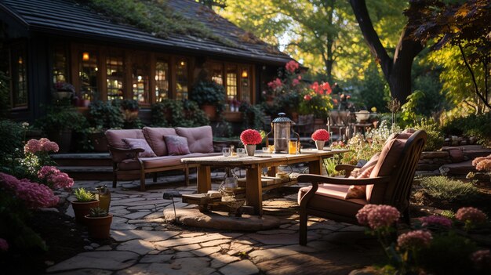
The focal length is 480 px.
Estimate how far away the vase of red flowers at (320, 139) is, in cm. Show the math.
Endpoints: (320, 128), (320, 150)
Real size ≈ 34.2 cm
Size in the image = 150 - 128 = 22 px
Depth = focal length * real size / size in the image = 480 * 34.2 / 22 = 746.2 cm
